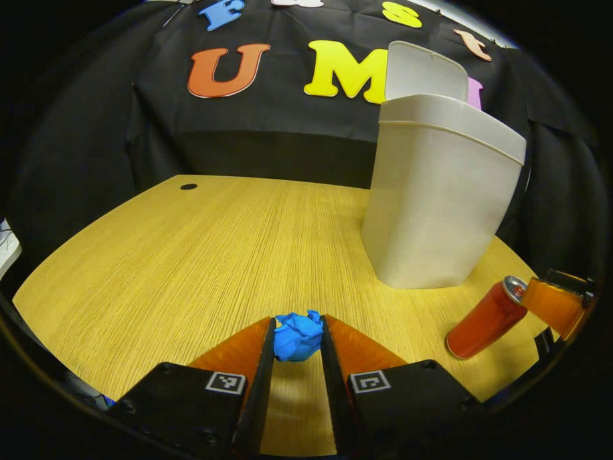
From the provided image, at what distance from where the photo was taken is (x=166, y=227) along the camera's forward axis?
342mm

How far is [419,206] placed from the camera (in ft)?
0.711

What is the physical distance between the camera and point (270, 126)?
629 mm

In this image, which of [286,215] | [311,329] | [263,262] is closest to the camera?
[311,329]

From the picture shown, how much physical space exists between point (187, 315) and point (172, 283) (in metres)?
0.063

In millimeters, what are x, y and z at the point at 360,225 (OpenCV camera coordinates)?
(113, -10, 438)

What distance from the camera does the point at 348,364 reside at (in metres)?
0.085

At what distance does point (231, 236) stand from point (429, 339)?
348mm

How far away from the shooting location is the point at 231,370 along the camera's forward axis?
0.075 metres

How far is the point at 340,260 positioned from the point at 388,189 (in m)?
0.141

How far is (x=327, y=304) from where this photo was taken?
24.5cm

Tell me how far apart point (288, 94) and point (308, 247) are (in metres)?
0.606

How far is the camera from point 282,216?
43.2 cm

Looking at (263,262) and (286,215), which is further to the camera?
(286,215)

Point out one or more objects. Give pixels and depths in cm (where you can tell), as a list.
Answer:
- white bin (436, 201): 20.4 cm
- blue crumpled paper (297, 336): 12.5 cm
- wooden table (175, 268): 26.0 cm
- red pop can (484, 318)

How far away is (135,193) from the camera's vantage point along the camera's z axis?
685mm

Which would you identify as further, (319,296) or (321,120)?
(321,120)

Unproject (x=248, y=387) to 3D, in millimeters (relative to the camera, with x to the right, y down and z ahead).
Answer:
(-23, 74, 63)
